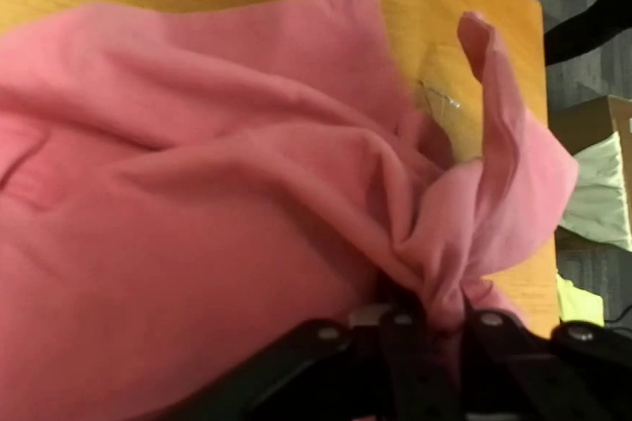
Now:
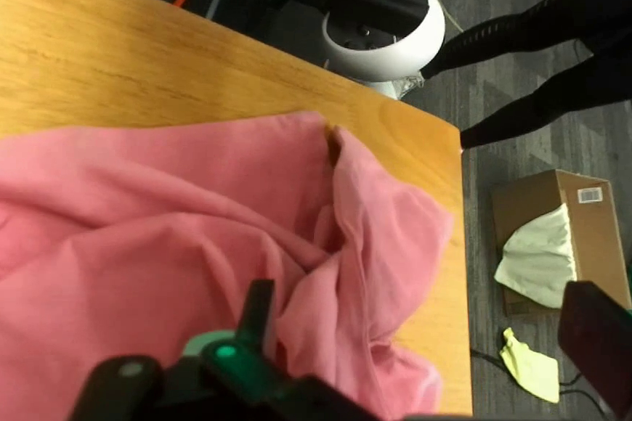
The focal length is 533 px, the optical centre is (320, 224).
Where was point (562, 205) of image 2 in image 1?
[614, 134]
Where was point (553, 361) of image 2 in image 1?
[599, 298]
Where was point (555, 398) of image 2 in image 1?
hidden
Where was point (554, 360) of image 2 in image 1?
[599, 297]
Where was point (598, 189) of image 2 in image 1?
out of view
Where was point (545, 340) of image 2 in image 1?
[591, 277]
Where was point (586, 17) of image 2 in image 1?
out of view
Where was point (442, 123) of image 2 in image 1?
out of view
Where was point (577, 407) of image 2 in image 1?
hidden
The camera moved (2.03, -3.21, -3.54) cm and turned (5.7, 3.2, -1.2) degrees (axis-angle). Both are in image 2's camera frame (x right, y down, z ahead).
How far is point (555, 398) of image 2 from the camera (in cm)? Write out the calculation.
In image 1: hidden, so can't triangulate
Estimated depth ≈ 188.6 cm
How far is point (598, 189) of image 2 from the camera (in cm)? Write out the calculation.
In image 1: out of view, so can't triangulate
Estimated depth ≈ 180.9 cm
